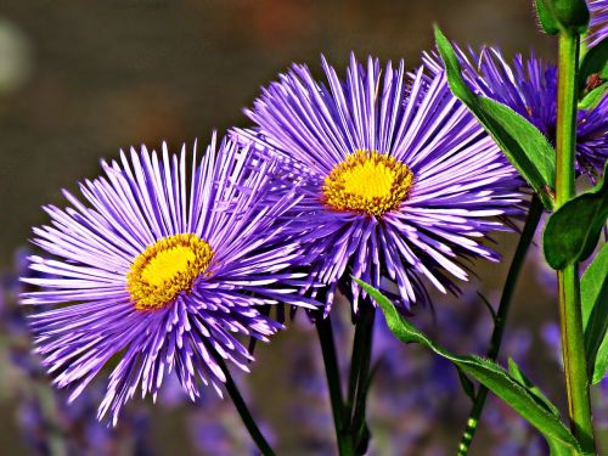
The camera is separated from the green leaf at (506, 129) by 26.5 centimetres.
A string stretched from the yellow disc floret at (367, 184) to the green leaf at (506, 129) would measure 3.1 centimetres.
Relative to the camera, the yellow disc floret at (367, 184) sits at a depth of 28.7 centimetres.
